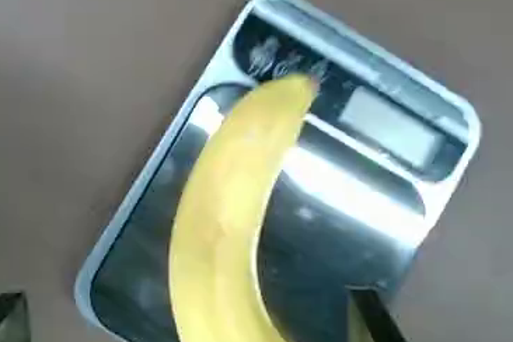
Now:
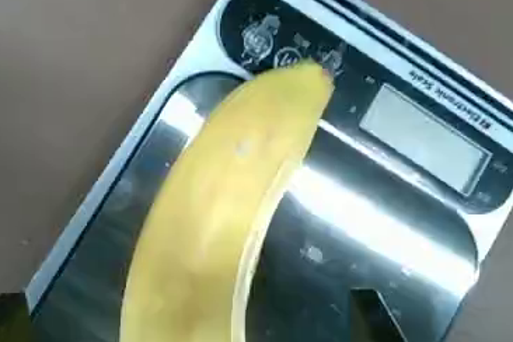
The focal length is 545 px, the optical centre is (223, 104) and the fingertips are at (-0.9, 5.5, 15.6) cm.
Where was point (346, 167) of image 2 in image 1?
[328, 150]
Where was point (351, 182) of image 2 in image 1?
[331, 162]
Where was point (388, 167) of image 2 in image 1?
[360, 151]
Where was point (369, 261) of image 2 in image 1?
[345, 220]
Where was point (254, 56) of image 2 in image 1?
[259, 69]
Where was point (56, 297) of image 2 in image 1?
[121, 246]
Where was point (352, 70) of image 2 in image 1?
[335, 76]
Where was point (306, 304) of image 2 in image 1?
[300, 251]
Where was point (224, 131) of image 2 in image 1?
[237, 125]
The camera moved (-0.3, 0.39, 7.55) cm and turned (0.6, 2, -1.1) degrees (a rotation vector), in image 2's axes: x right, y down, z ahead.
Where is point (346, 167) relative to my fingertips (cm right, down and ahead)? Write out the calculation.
Match in image 1: (328, 150)
Lens distortion: small
With the camera's turn undone = (328, 150) rotated by (-0.6, -2, 1.1) degrees = (308, 157)
Shift in x = 308 - 346 = -38 px
Pixels from centre = 308 - 223 = 85 px
Depth = (focal length * move right - pixels from centre * move ahead) / shift = (545 * (-0.3) - 85 * 7.55) / (-38) = (-163.5 - 641.75) / (-38) = -805.25 / (-38) = 21.2 cm
Right of the camera = (x - centre x) * depth / focal length = (346 - 223) * 21.2 / 545 = 4.8 cm
Down from the camera = (y - centre y) * depth / focal length = (167 - 104) * 21.2 / 545 = 2.5 cm
Offset = (right, down, depth) - fingertips = (4.8, 2.5, 21.2) - (-0.9, 5.5, 15.6) = (5.7, -3.0, 5.6) cm
Would closing now pinch that exact spot? no
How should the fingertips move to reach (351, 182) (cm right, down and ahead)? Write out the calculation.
Match in image 1: (331, 162)
Lens distortion: small
With the camera's turn undone = (331, 162) rotated by (-0.6, -2, 1.1) degrees = (310, 169)
Shift in x = 310 - 351 = -41 px
Pixels from centre = 310 - 223 = 87 px
Depth = (focal length * move right - pixels from centre * move ahead) / shift = (545 * (-0.3) - 87 * 7.55) / (-41) = (-163.5 - 656.85) / (-41) = -820.35 / (-41) = 20.0 cm
Right of the camera = (x - centre x) * depth / focal length = (351 - 223) * 20.0 / 545 = 4.7 cm
Down from the camera = (y - centre y) * depth / focal length = (182 - 104) * 20.0 / 545 = 2.9 cm
Offset = (right, down, depth) - fingertips = (4.7, 2.9, 20.0) - (-0.9, 5.5, 15.6) = (5.6, -2.6, 4.4) cm
Would closing now pinch that exact spot? no
